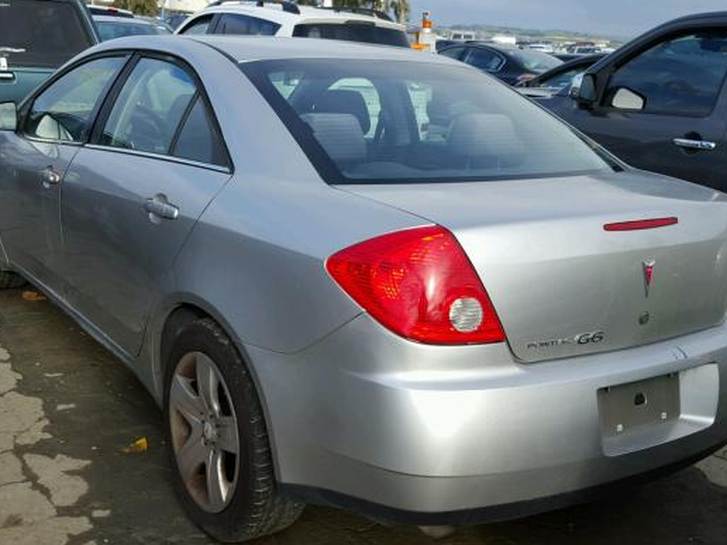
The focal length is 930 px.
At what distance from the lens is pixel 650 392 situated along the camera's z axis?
2.50 m

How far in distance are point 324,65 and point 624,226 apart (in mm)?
1270

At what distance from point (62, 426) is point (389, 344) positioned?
1.95 m

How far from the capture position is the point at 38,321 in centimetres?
490

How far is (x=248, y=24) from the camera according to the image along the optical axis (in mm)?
9589

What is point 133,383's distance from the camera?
4.11 m

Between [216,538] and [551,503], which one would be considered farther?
[216,538]

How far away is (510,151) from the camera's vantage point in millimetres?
3077

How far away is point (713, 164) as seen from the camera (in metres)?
4.75

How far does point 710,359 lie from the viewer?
2.62 meters

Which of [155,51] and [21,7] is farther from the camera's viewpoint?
[21,7]

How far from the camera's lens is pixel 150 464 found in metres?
3.39

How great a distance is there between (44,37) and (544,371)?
260 inches

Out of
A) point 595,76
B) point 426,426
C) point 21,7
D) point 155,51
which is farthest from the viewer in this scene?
point 21,7

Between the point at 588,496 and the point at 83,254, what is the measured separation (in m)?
2.20

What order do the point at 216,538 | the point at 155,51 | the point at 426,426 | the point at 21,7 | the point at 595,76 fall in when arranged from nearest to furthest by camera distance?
the point at 426,426
the point at 216,538
the point at 155,51
the point at 595,76
the point at 21,7

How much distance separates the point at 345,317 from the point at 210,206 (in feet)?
2.41

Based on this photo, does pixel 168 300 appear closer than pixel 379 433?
No

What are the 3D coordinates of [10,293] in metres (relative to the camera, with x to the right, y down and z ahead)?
(-2.03, 0.12, 5.35)

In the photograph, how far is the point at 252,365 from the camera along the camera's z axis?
2.51 meters

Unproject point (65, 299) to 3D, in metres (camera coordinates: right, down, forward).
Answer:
(-1.29, 0.12, 4.03)

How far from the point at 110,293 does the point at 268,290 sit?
3.92 ft

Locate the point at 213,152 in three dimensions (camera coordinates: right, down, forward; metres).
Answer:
(-0.48, -0.38, 2.96)
